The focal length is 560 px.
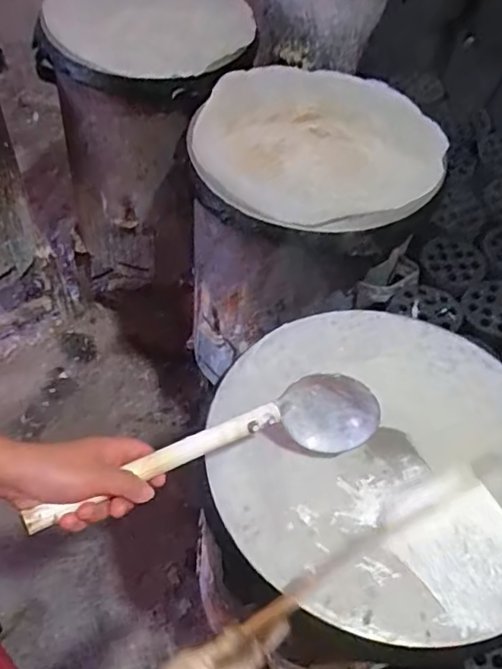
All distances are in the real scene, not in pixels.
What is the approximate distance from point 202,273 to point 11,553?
0.83m

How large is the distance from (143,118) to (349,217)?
0.46 meters

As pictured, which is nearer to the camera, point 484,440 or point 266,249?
point 484,440

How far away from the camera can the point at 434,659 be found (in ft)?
1.72

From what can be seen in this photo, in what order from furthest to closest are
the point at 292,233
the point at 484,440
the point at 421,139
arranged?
the point at 421,139, the point at 292,233, the point at 484,440

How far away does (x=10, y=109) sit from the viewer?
82.11 inches

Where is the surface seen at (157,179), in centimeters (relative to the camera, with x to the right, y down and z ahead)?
(-18.5, -29.6, 111.7)

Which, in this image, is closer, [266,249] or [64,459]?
[64,459]

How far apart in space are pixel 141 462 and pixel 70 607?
3.046ft

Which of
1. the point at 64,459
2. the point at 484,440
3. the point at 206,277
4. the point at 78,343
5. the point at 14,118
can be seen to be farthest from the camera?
the point at 14,118

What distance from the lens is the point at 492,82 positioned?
1.16 m

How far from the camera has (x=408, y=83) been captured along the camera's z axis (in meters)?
1.20

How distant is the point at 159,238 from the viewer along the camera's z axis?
123.5 centimetres

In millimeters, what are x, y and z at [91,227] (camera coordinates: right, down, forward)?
(-372, -245, 1309)

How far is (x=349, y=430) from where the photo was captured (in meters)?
0.58

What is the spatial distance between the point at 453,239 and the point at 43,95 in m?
1.64

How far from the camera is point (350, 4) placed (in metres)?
1.32

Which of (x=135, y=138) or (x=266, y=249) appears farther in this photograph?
(x=135, y=138)

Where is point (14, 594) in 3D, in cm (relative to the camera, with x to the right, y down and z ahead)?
(-53.8, 58.9, 118.1)

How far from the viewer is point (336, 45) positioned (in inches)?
53.74

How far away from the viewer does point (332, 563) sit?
53.6 centimetres

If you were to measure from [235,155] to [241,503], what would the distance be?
1.778 ft

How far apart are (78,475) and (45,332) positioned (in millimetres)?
1282
